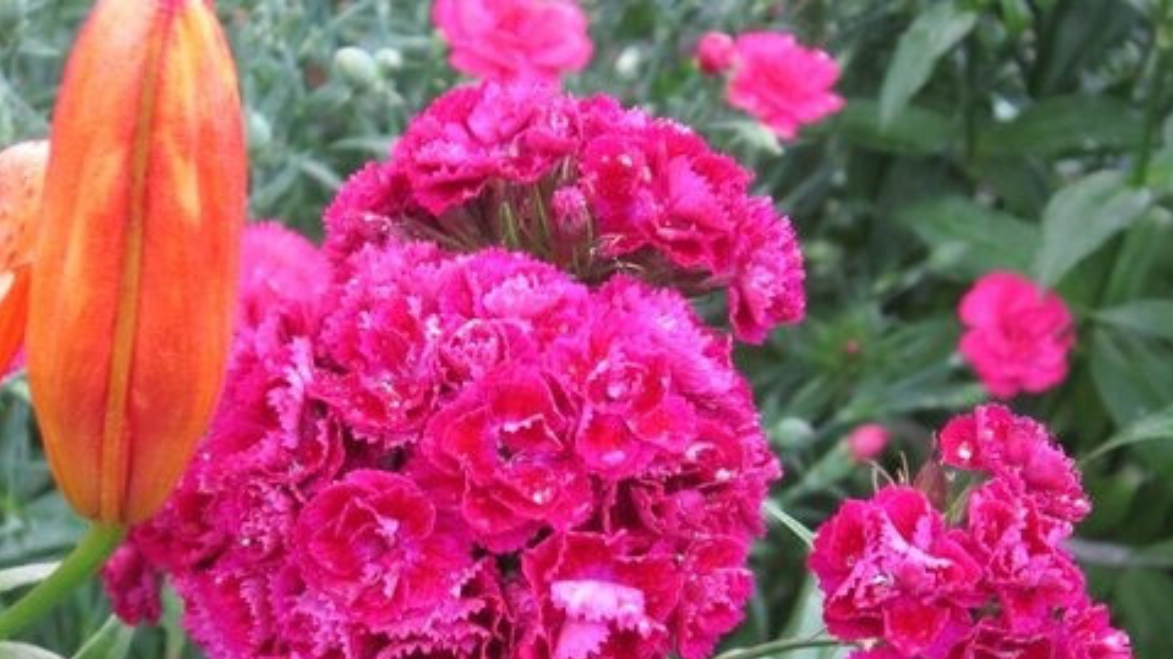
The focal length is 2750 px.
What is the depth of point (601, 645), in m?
0.365
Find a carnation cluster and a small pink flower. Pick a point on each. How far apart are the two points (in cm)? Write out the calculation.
Carnation cluster: at (461, 520), depth: about 37.4 cm
Small pink flower: at (378, 547), depth: about 36.9 cm
Offset in the image plane: about 1.2 cm
Depth offset = 37.4 - 36.9 = 0.5 cm
Straight-line distance = sqrt(offset in the image plane^2 + depth offset^2) = sqrt(1.2^2 + 0.5^2) = 1.3 cm
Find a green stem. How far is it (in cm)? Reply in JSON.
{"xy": [35, 596], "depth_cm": 36.0}
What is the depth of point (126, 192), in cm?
32.2
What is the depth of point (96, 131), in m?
0.320
